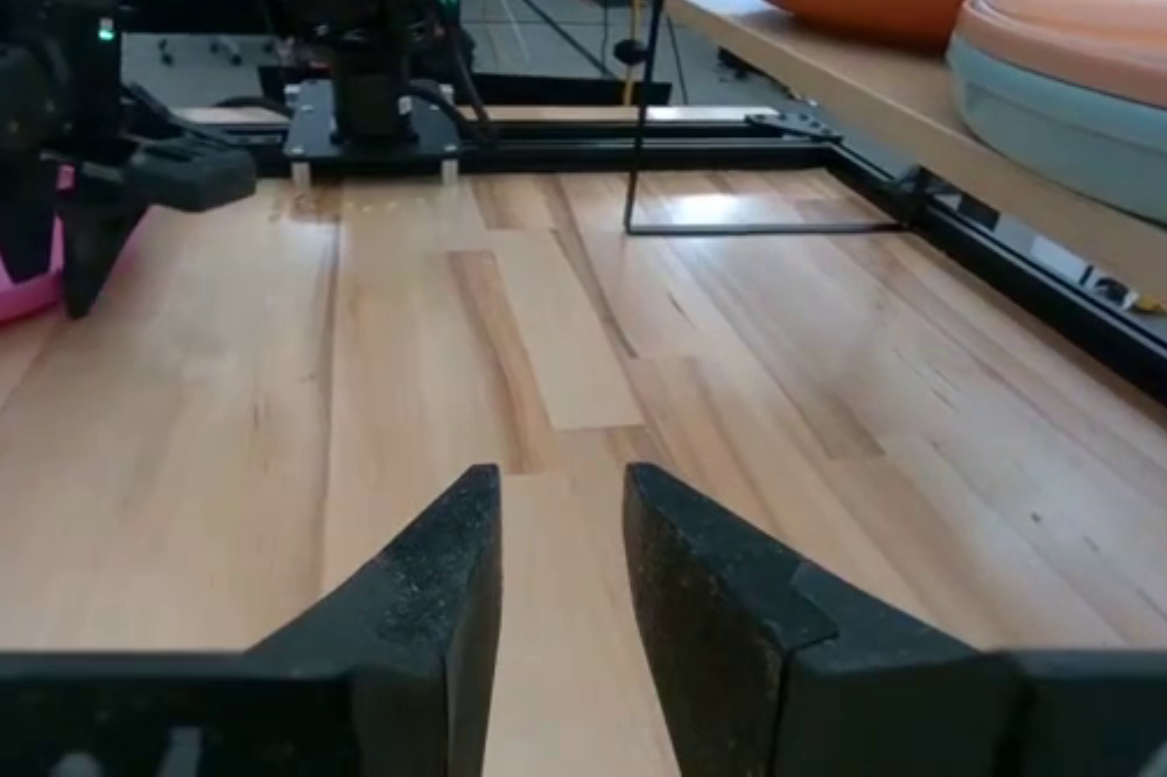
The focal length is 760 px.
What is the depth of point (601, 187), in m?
0.550
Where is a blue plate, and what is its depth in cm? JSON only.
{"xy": [1154, 159], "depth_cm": 14.3}
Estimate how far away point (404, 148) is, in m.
0.542
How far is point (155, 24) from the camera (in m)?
0.902
